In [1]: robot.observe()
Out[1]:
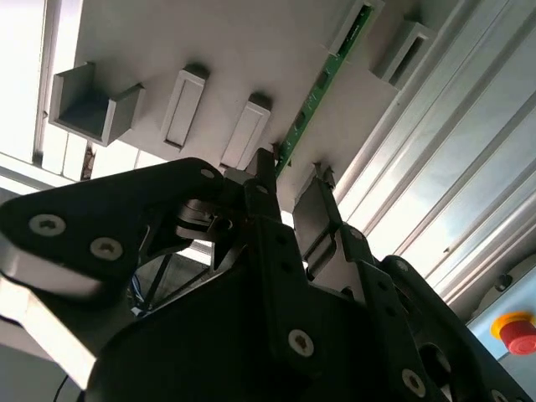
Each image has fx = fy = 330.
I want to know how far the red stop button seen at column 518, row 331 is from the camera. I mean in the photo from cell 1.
271 mm
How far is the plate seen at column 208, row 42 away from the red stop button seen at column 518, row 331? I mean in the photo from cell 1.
328 mm
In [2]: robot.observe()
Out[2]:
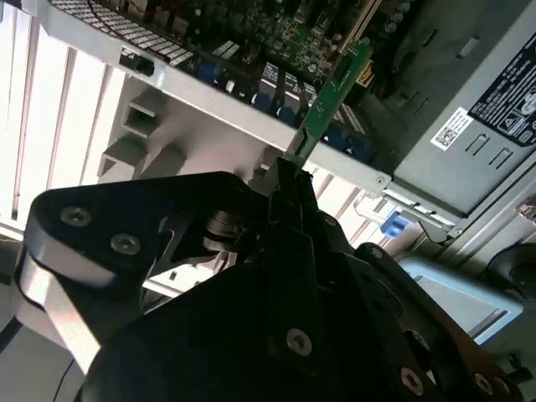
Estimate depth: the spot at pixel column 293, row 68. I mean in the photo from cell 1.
218 mm
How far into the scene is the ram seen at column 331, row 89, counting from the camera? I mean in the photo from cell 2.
160 mm
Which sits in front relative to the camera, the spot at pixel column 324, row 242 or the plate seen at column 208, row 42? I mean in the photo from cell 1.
The spot at pixel column 324, row 242
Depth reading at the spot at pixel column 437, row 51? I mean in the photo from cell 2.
237 mm
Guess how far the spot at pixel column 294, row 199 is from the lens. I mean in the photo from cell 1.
269 mm
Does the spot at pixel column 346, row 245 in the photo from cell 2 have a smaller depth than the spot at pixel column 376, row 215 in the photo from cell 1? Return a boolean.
True
